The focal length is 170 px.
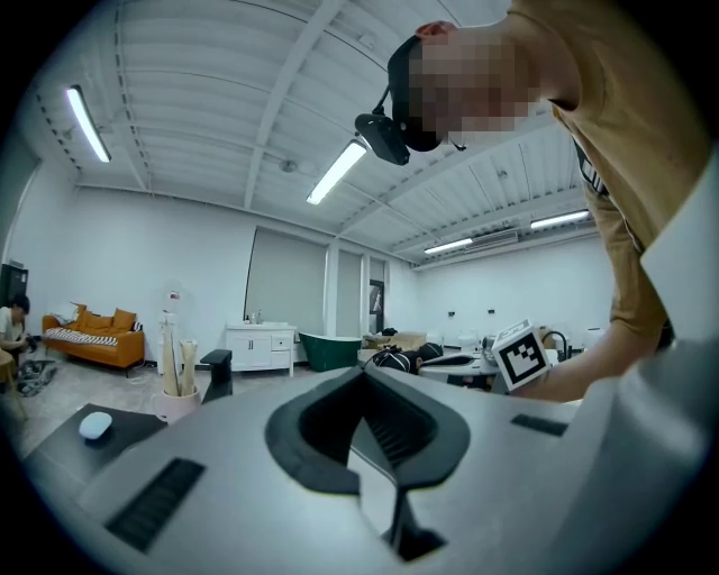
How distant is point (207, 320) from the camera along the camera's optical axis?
79.38 inches

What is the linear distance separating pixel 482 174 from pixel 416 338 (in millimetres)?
2811

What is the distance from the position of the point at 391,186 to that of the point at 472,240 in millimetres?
2163

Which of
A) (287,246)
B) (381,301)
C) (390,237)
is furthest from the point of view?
(381,301)

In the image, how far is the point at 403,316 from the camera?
15.273ft

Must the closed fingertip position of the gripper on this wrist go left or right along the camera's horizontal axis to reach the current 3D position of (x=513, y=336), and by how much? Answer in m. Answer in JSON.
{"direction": "right", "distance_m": 0.196}

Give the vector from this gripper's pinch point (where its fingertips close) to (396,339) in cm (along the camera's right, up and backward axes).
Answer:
(66.7, -96.5, -295.9)

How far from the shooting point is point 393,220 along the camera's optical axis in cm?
322.5

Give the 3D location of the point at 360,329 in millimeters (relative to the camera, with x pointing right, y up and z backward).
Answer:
(-1, -1021, -3859)

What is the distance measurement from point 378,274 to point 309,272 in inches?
75.65

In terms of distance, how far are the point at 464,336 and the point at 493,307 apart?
1.066 meters

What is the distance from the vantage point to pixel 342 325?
140.68 inches

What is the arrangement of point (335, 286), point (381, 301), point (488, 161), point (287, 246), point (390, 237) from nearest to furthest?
point (488, 161) < point (287, 246) < point (335, 286) < point (390, 237) < point (381, 301)

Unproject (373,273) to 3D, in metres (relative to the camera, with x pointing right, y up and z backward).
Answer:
(0.353, 0.325, -4.420)

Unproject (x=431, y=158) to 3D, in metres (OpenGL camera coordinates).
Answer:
(0.886, 1.570, -1.711)

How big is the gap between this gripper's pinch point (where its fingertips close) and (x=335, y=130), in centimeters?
213.4

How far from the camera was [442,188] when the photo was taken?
2217mm

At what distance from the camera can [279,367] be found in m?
2.200

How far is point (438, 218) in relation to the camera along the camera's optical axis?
3.059 m

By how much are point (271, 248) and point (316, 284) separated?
112.0 cm

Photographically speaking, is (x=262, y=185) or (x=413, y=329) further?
(x=413, y=329)

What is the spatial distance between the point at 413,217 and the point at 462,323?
10.263ft

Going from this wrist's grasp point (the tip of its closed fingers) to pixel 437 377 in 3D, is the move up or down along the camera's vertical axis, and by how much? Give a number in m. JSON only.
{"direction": "down", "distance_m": 0.089}

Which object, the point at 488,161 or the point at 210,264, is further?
the point at 210,264

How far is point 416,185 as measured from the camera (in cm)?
199.5

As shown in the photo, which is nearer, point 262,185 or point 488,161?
point 488,161

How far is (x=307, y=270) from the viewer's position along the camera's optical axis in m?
3.312
